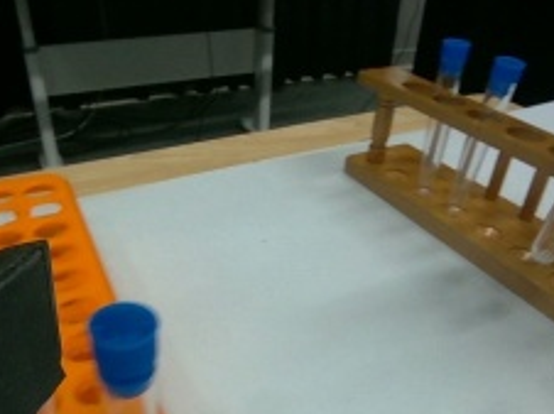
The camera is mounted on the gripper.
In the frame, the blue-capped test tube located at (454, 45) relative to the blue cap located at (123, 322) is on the right.
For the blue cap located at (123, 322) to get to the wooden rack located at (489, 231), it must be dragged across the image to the right.
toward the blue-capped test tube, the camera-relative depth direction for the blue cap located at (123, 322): farther
